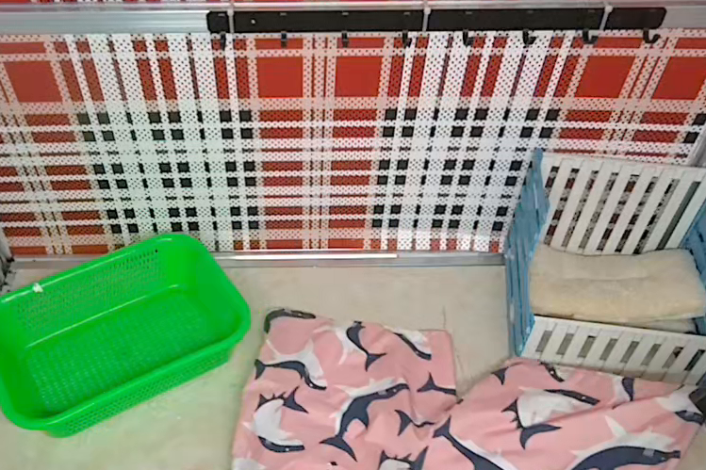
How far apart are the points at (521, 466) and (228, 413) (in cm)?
41.8
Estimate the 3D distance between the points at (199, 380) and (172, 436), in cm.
10.4
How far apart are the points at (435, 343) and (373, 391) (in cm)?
14.1
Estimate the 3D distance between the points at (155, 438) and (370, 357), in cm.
35.6
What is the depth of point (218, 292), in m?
1.10
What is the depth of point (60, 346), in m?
1.11
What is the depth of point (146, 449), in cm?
99.9
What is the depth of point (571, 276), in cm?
116.4
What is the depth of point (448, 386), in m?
1.06
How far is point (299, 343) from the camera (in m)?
1.10
